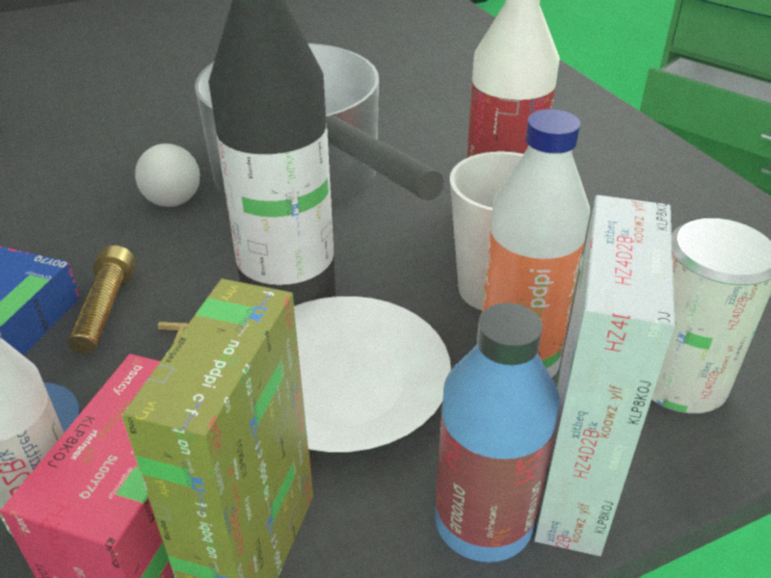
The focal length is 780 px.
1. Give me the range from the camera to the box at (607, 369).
I'd say 35.8 cm.
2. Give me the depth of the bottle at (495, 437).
I'd say 37.7 cm.
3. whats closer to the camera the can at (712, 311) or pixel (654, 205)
pixel (654, 205)
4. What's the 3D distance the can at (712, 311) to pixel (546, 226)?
Best guess: 11.4 cm.
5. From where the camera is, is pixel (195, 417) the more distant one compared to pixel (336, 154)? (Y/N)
N.
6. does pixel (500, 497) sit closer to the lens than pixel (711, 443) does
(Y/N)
Y.
